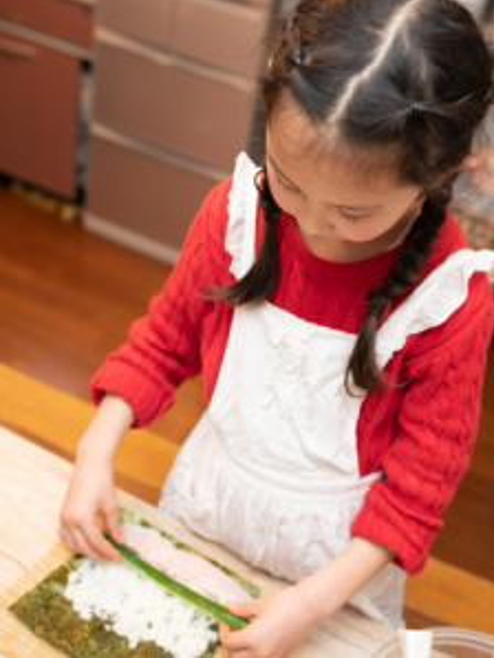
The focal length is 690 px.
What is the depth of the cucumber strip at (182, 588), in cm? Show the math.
Edge pixels: (106, 537), (248, 623)
Physical span ≈ 15.5 cm
Span in the image = √((248 - 106)² + (623 - 537)²) = 166 px
Distance = focal length · physical span / span in the image = 690 · 15.5 / 166 = 64.4 cm
